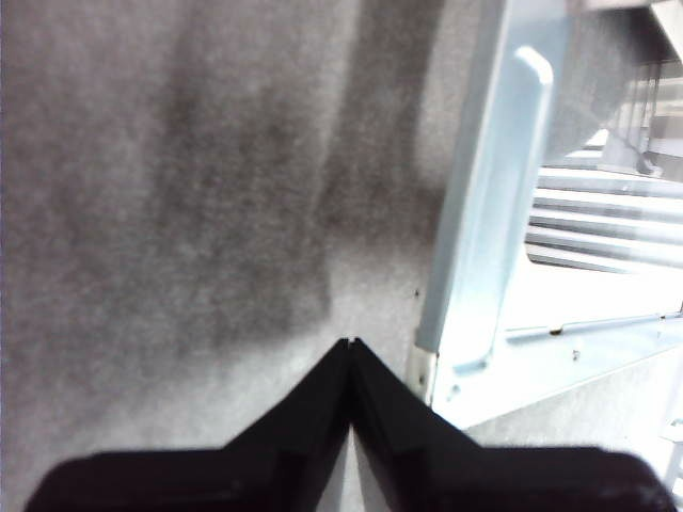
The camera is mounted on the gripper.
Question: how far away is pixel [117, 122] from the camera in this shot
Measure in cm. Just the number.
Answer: 9

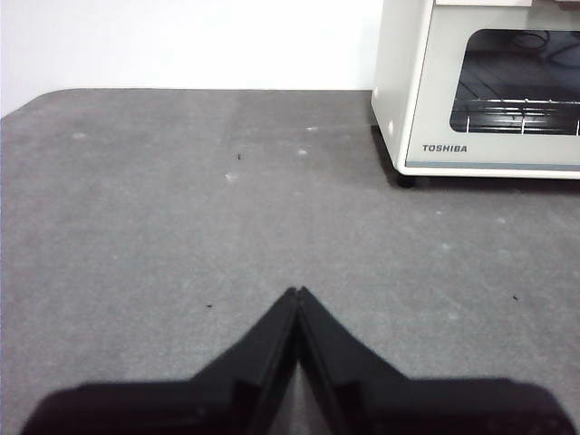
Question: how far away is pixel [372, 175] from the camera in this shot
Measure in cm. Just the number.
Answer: 44

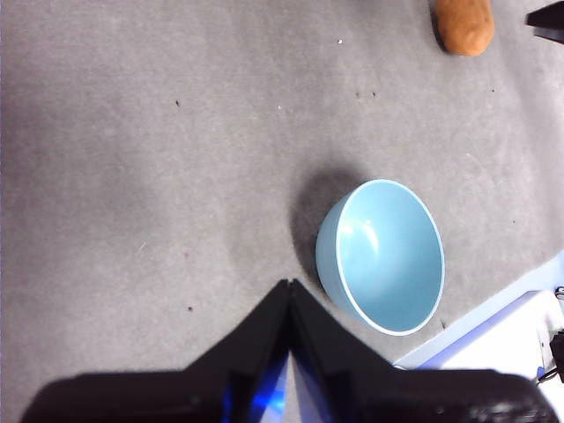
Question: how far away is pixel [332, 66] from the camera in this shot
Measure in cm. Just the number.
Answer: 39

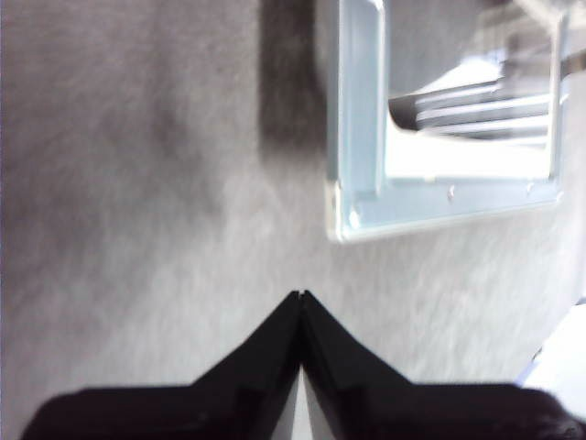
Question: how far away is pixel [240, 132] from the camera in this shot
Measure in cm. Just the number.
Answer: 17

